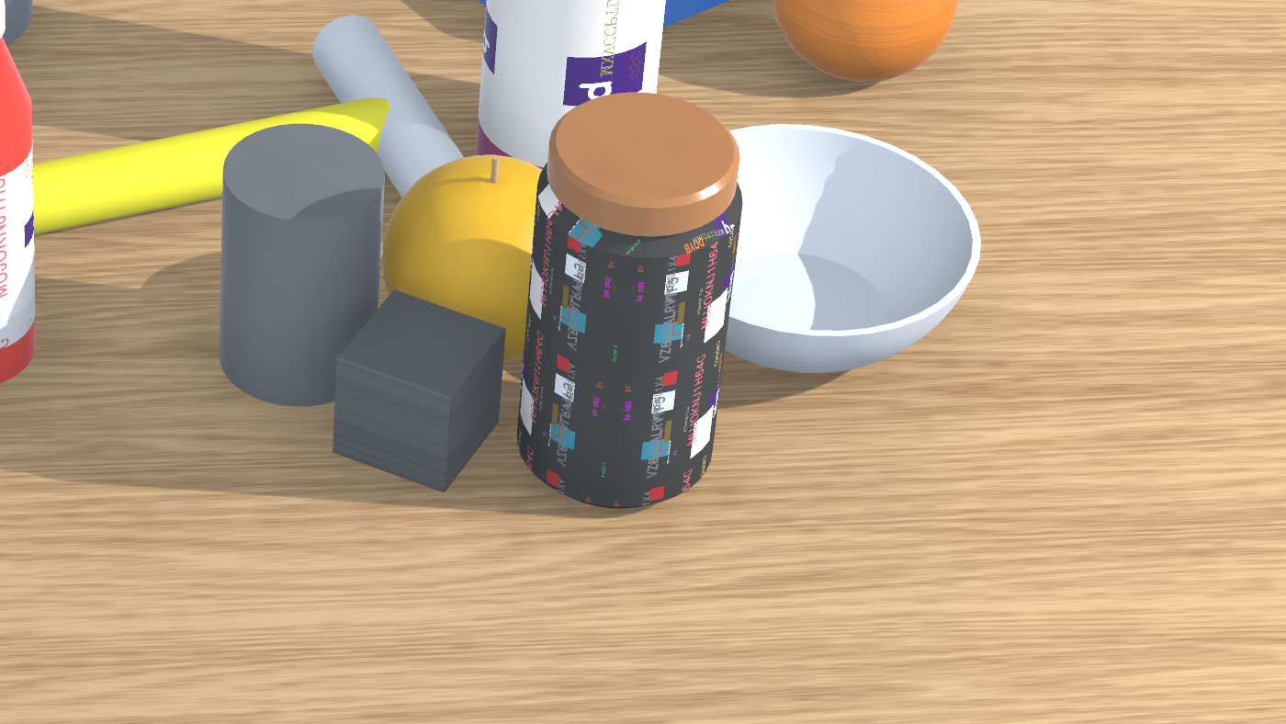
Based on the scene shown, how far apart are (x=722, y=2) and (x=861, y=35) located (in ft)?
0.301

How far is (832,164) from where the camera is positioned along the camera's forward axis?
1499 millimetres

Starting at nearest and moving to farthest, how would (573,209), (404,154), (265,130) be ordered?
(573,209)
(265,130)
(404,154)

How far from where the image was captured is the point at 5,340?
1.403m

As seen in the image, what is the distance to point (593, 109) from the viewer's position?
1.339 m

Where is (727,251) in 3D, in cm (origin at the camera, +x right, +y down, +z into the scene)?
(2.8, -3.6, 133.3)

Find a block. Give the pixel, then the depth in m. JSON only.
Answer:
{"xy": [418, 390], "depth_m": 1.365}

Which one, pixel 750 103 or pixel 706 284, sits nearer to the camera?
pixel 706 284

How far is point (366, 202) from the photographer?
137.6 centimetres

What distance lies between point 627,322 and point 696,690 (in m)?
0.121

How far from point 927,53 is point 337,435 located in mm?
313

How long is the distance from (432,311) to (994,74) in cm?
31.0

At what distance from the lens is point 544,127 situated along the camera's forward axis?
4.912 ft

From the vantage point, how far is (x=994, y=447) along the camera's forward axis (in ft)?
4.691

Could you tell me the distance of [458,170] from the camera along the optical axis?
4.651 feet

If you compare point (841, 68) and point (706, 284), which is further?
point (841, 68)

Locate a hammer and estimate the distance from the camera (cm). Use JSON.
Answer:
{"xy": [200, 155], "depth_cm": 148.3}

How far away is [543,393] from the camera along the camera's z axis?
136.6cm

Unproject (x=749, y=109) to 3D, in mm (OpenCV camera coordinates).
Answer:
(41, -97, 1573)
